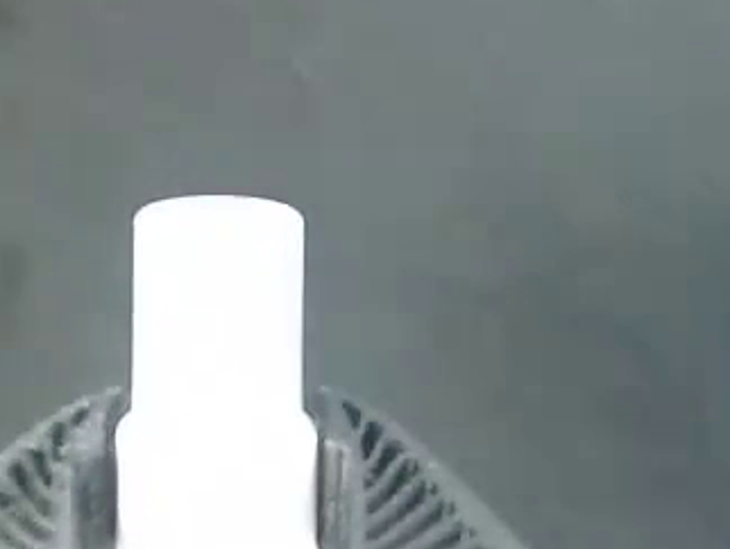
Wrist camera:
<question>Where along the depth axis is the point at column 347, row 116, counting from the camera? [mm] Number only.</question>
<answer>319</answer>
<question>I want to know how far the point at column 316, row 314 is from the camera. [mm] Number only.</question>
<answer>304</answer>
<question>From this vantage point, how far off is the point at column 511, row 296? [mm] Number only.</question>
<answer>318</answer>
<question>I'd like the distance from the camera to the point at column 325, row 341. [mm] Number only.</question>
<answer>303</answer>
